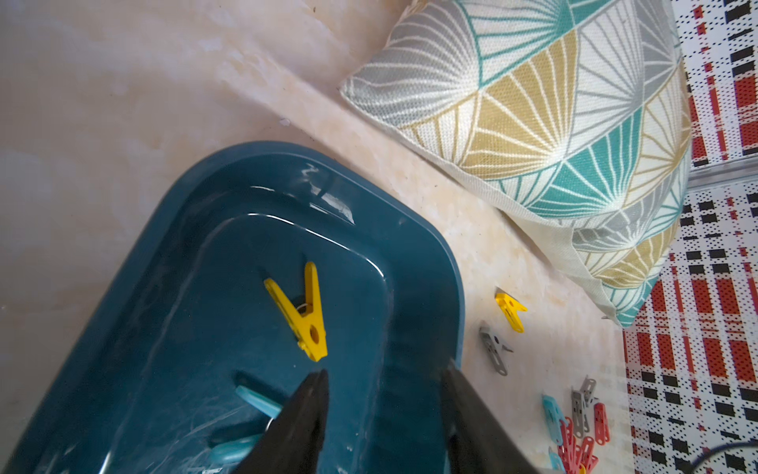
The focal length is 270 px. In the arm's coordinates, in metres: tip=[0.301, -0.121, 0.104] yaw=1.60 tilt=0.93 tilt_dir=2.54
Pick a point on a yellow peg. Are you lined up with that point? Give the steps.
Yellow peg: at (305, 316)
Spot straight below the gripper: (294, 351)
Offset right in the picture ≈ 0.002 m
Offset up in the picture ≈ 0.020 m
Picture right, in the arm's axes = (cos(yaw), sin(yaw)) = (cos(1.60), sin(1.60)) = (-0.029, 1.000)
Picture up, in the arm's axes = (-sin(yaw), cos(yaw)) = (-1.000, -0.029)
Move = offset right × picture right + offset up × picture up = 0.002 × (-0.029, 1.000) + 0.020 × (-1.000, -0.029) = (-0.020, 0.001) m
New position = tip + move = (0.301, -0.121) + (-0.020, 0.001) = (0.281, -0.120) m
Distance to move = √((-0.020)² + 0.001²) = 0.02002 m
Lined up (within 0.02 m)? 0.02002 ≥ 0.02, so no
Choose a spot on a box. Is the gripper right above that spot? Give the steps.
Box: at (455, 286)
Spot straight below the gripper: (294, 351)
Offset right in the picture ≈ 0.080 m
Offset up in the picture ≈ 0.036 m
Picture right, in the arm's axes = (cos(yaw), sin(yaw)) = (cos(1.60), sin(1.60)) = (-0.029, 1.000)
Picture up, in the arm's axes = (-sin(yaw), cos(yaw)) = (-1.000, -0.029)
Move = offset right × picture right + offset up × picture up = 0.080 × (-0.029, 1.000) + 0.036 × (-1.000, -0.029) = (-0.038, 0.079) m
New position = tip + move = (0.301, -0.121) + (-0.038, 0.079) = (0.263, -0.042) m
Distance to move = √((-0.038)² + 0.079²) = 0.088 m
Lined up (within 0.02 m)? 0.088 ≥ 0.02, so no
